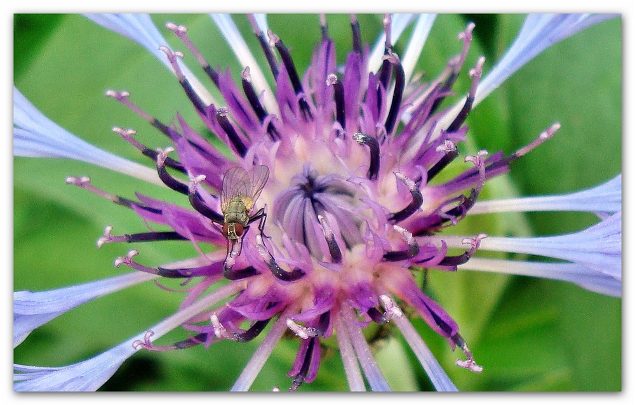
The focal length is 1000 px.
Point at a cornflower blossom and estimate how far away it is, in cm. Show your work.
Pixel: (315, 201)
Edges: (18, 294), (618, 179)
Apparent size = sqrt((618 - 18)^2 + (294 - 179)^2) = 611 px
Physical size: about 4.0 cm
Distance = focal length * physical size / apparent size = 1000 * 4.0 / 611 = 6.5 cm
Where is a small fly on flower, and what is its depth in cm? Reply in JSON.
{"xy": [241, 199], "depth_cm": 6.4}
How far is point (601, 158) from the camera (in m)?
0.072
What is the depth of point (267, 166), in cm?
6.6
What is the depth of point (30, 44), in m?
0.076
